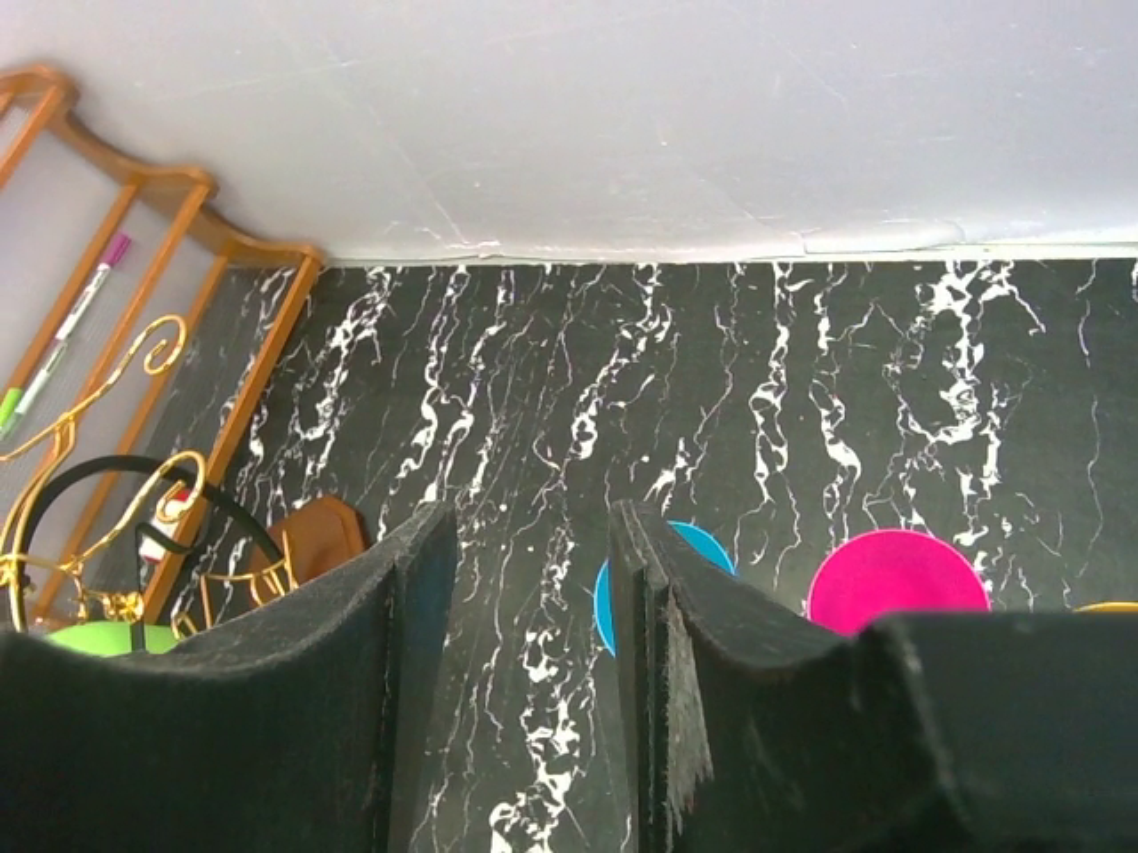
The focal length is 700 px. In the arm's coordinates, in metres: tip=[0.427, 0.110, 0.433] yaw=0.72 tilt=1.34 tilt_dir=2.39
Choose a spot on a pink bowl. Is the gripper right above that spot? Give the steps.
Pink bowl: pixel (882, 573)
Spot straight below the gripper: (774, 682)
Gap right in the image ≈ 0.078 m
Gap up in the image ≈ 0.037 m
Image right, in the arm's axes = (cos(yaw), sin(yaw)) = (cos(0.72), sin(0.72)) = (0.752, 0.659)
Image up, in the arm's axes = (-sin(yaw), cos(yaw)) = (-0.659, 0.752)
Move = gap right × image right + gap up × image up = 0.078 × (0.752, 0.659) + 0.037 × (-0.659, 0.752) = (0.034, 0.079) m
Target = tip + move = (0.427, 0.110) + (0.034, 0.079) = (0.461, 0.189) m
Length of the move = √(0.034² + 0.079²) = 0.086 m
Lined up (within 0.02 m)? 0.086 ≥ 0.02, so no
